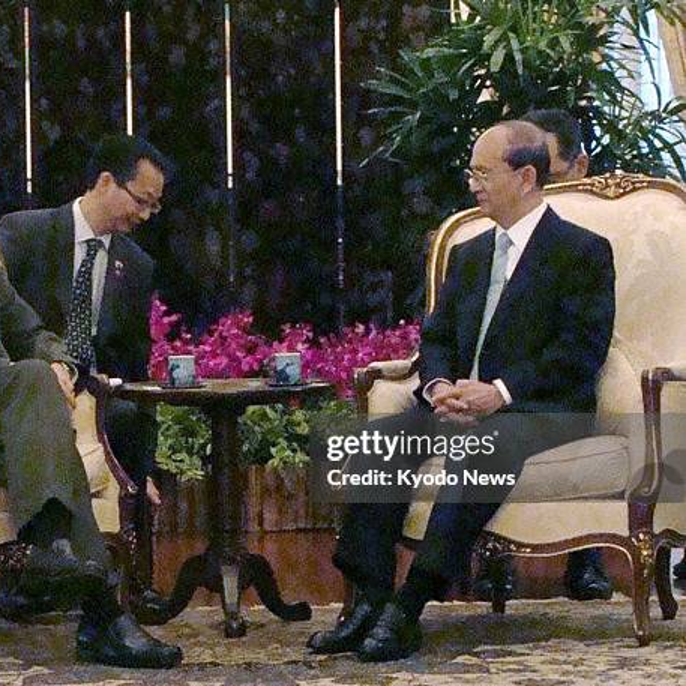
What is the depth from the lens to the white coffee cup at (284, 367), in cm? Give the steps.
Edge pixels: (286, 352), (286, 386)
Actual span parallel to the image plane ≈ 8.5 cm
Span in the image = 386 - 352 = 34 px
Focal length ≈ 3440 px
Distance = focal length * actual span / span in the image = 3440 * 8.5 / 34 = 860.0 cm
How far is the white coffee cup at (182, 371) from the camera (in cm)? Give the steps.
Edge pixels: (182, 354), (182, 387)
Actual span parallel to the image plane ≈ 8.3 cm
Span in the image = 387 - 354 = 33 px
Distance = focal length * actual span / span in the image = 3440 * 8.3 / 33 = 865.2 cm
